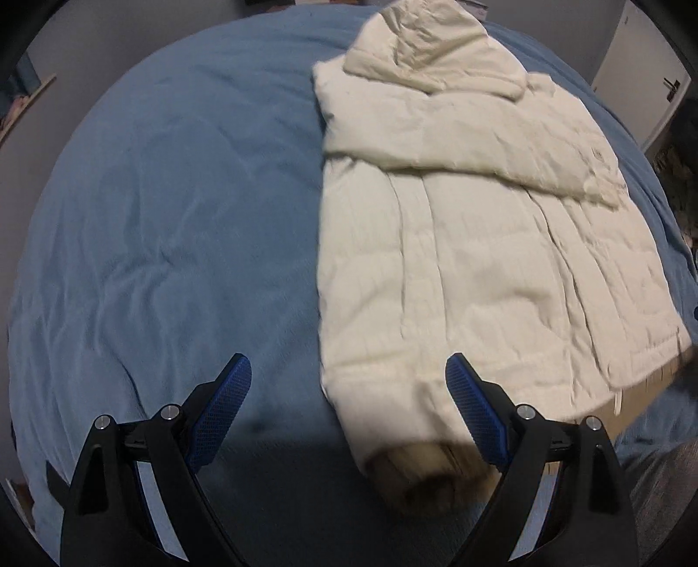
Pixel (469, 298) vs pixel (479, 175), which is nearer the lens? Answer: Pixel (469, 298), it seems.
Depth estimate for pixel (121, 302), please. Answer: It's 208 mm away.
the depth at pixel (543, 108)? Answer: About 284 mm from the camera.
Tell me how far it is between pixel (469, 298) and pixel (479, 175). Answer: roughly 151 mm
